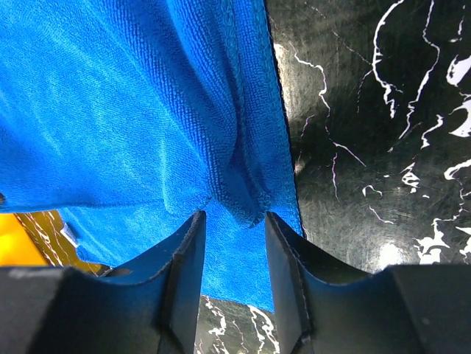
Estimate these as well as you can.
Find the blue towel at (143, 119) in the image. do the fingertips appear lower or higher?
lower

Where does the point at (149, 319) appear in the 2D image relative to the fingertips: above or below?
below

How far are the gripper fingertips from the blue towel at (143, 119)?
8.4 cm

